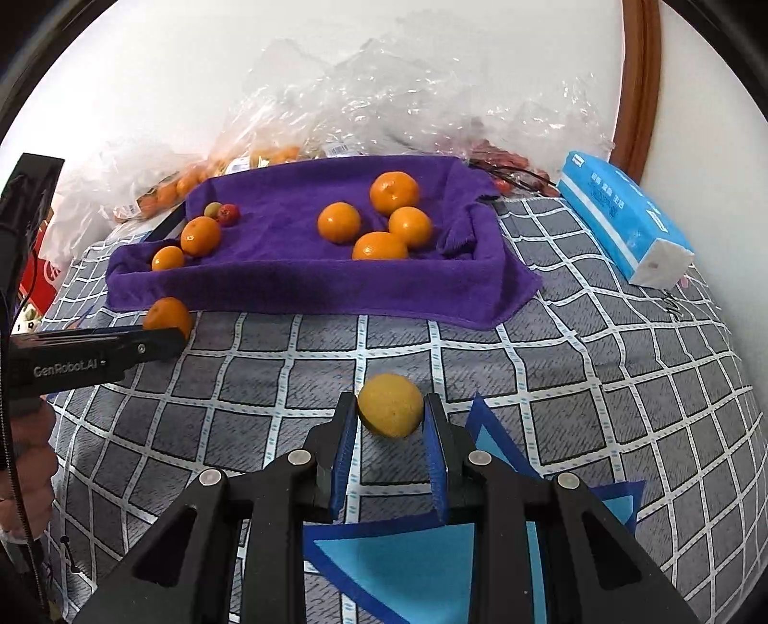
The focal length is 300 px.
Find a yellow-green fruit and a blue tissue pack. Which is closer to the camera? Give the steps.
Yellow-green fruit: at (390, 403), depth ≈ 10.2 cm
Blue tissue pack: at (636, 233), depth ≈ 16.9 cm
Comparison: 10.2 < 16.9
Closer: yellow-green fruit
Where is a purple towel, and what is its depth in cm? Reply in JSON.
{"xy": [273, 263], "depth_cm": 16.6}
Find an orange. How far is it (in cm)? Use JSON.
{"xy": [393, 191], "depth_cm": 23.0}
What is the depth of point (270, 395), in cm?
14.9
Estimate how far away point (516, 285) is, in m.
0.178
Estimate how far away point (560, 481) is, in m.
0.060
